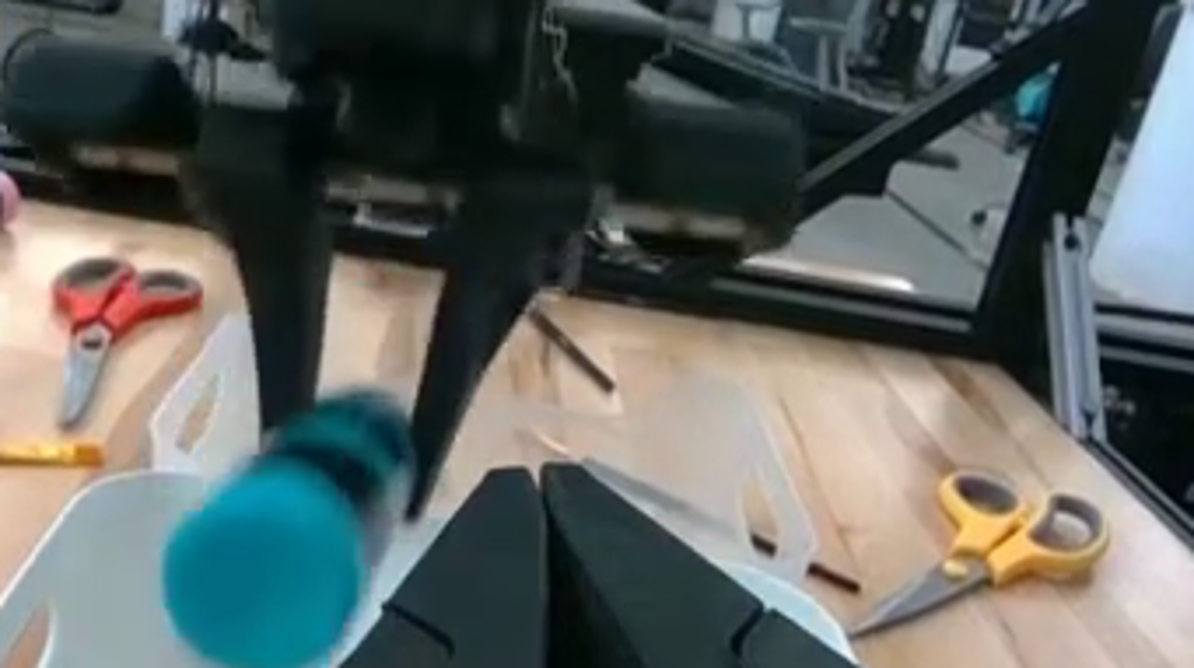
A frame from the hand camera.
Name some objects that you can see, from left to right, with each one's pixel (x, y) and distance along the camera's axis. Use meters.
1. red scissors: [103, 299]; 0.604 m
2. yellow scissors: [1003, 536]; 0.499 m

